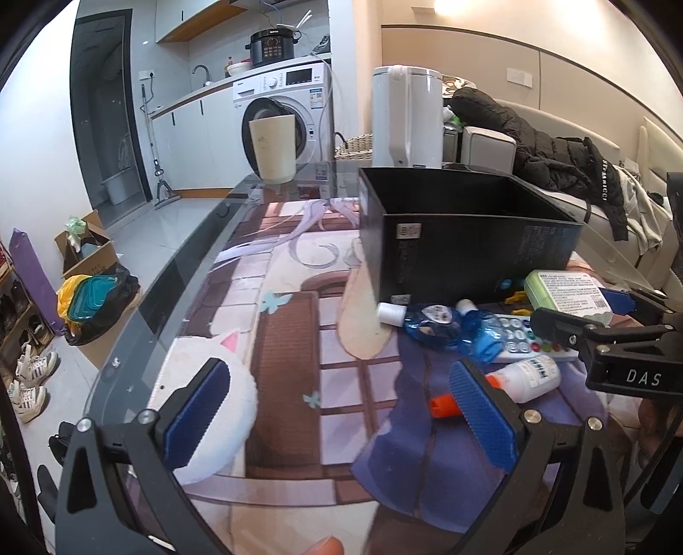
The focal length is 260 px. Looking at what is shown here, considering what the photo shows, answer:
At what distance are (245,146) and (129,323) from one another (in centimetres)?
142.8

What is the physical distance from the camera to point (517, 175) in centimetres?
82.1

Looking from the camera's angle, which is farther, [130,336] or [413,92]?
[413,92]

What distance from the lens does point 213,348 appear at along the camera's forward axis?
16.0 centimetres

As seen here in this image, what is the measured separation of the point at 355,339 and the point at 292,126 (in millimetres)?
420

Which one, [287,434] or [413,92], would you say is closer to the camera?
[287,434]

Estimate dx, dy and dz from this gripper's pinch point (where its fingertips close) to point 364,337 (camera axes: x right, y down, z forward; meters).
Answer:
(0.016, 0.000, 0.034)

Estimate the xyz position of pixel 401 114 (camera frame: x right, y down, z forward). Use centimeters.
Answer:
(9.4, -25.9, 33.4)

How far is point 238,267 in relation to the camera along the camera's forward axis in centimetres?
23.5

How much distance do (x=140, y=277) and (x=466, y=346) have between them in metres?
1.426

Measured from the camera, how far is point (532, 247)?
15.1 cm

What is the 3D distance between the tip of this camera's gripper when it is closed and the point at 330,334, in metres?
0.039

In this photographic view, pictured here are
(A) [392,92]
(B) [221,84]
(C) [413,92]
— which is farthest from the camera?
(B) [221,84]

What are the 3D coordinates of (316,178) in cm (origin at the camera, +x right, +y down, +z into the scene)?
(-4.4, -19.8, 46.4)

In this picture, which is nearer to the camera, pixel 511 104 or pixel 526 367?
pixel 526 367

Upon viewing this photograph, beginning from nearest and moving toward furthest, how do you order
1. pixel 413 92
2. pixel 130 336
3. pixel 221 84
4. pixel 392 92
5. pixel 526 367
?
pixel 526 367
pixel 130 336
pixel 392 92
pixel 413 92
pixel 221 84

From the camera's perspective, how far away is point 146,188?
5.899ft

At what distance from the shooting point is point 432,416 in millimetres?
118

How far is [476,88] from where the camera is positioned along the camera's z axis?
101.5 cm

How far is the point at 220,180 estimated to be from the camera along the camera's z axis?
1.688 metres

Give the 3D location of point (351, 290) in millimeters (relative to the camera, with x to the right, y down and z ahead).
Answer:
(8, 5, 202)

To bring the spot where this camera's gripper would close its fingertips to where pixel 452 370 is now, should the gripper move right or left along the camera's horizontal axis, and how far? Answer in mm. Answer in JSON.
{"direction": "right", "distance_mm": 51}

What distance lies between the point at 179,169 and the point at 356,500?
7.933 feet

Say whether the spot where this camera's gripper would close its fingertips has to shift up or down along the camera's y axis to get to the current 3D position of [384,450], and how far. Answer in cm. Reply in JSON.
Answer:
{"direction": "down", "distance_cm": 4.5}

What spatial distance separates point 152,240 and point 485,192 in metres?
1.794

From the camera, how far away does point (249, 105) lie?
3.585 feet

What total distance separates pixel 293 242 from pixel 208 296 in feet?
0.339
